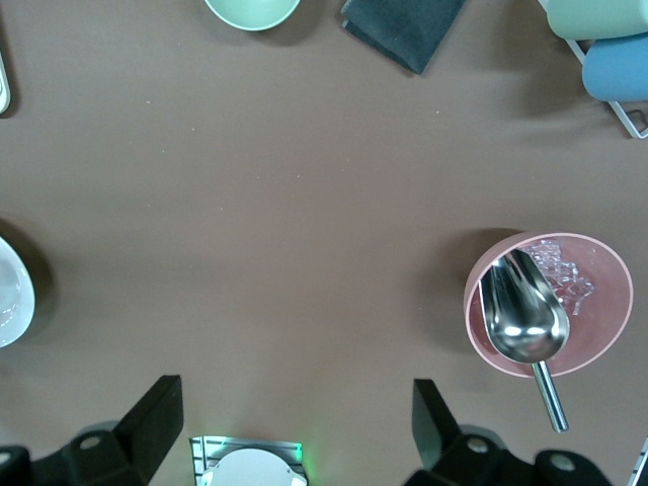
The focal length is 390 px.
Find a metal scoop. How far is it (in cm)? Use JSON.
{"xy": [524, 318], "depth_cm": 49.9}
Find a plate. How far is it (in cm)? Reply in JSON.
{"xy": [16, 288], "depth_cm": 58.8}
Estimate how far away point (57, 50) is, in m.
0.492
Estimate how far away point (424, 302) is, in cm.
58.4
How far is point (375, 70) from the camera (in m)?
0.485
